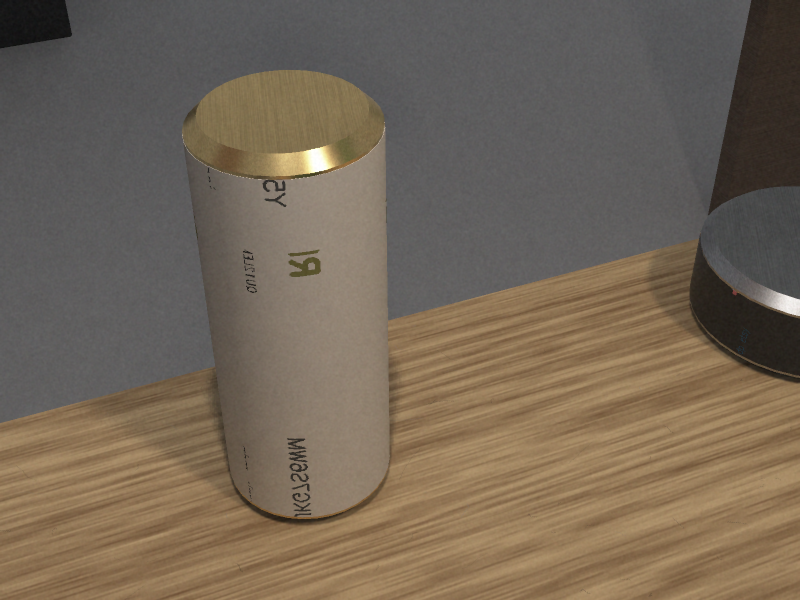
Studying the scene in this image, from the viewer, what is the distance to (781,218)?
16.68 inches

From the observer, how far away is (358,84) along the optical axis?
2048 mm

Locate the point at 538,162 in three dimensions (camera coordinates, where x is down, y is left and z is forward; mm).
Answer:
(-227, -229, 1828)

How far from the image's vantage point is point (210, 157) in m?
0.275

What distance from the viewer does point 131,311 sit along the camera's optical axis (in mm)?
1524

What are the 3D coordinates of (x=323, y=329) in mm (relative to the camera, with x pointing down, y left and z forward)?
(8, 21, 302)

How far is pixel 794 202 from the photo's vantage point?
0.432 metres

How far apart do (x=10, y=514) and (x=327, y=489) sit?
104mm

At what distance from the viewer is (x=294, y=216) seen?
10.93 inches

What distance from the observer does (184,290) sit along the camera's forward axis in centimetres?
156.1

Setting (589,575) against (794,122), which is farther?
(794,122)

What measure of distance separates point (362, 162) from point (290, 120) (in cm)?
2.2

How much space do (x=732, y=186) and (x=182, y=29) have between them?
1.173 metres

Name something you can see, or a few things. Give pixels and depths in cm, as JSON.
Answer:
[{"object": "can", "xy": [295, 284], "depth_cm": 29.1}]

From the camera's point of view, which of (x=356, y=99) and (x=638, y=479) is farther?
(x=638, y=479)

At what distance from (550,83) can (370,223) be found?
1.818 m

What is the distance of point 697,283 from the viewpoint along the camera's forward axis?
16.60 inches

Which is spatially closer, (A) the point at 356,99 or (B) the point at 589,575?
(A) the point at 356,99
